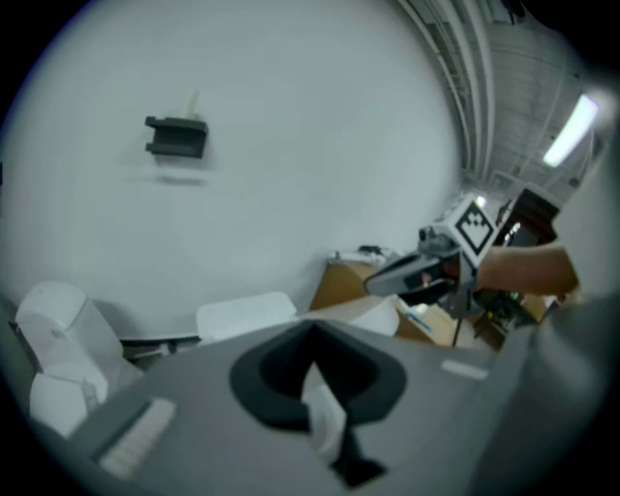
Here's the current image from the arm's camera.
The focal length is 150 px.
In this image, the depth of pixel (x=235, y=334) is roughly 432 millimeters.
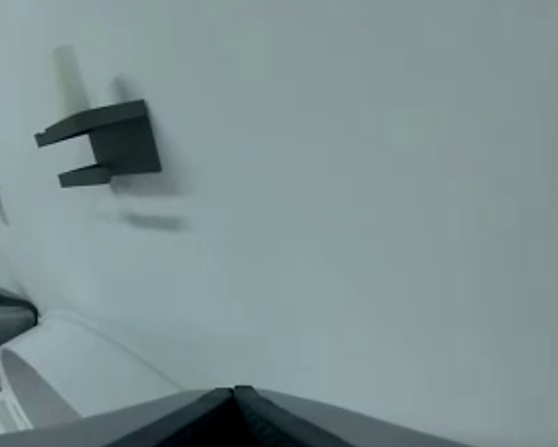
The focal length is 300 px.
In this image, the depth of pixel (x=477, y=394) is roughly 280 millimeters.
